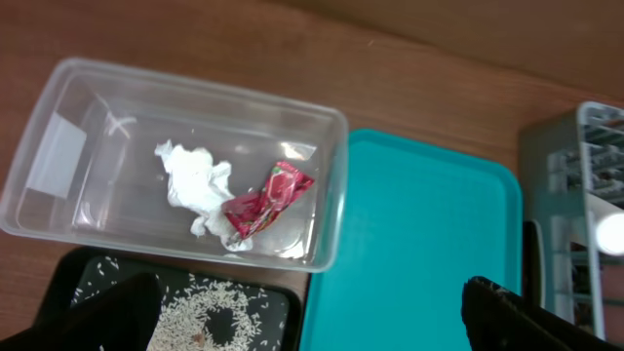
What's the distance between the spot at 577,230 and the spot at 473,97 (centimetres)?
25.8 centimetres

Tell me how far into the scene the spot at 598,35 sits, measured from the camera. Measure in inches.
18.6 inches

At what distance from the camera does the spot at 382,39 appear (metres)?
0.541 metres

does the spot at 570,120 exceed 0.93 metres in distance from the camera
no

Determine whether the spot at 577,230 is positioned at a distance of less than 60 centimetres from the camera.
yes

